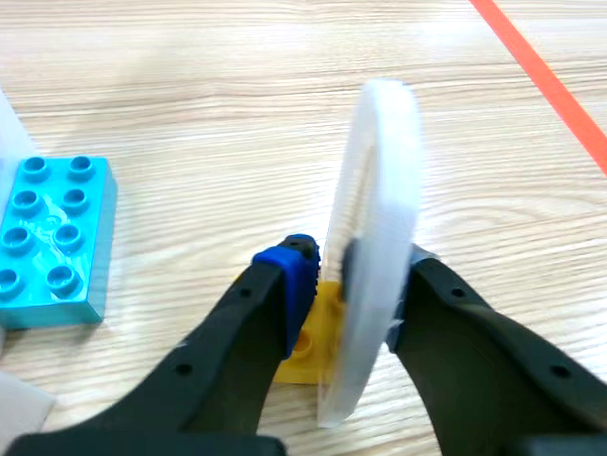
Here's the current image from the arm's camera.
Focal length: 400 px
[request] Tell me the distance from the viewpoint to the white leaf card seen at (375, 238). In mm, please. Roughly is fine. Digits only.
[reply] 86
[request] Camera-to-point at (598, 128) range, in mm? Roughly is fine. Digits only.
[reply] 232
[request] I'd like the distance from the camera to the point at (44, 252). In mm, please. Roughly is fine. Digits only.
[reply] 138
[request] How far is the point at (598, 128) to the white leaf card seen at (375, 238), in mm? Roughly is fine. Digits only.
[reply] 224
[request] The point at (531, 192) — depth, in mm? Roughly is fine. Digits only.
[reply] 199
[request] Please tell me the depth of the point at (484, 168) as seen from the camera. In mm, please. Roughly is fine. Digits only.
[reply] 205
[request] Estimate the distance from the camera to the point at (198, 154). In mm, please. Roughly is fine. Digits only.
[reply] 192
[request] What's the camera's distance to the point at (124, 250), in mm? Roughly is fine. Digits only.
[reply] 161
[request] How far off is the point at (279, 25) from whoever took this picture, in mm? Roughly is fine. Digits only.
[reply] 258
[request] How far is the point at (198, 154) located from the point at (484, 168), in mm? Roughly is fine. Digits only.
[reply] 145
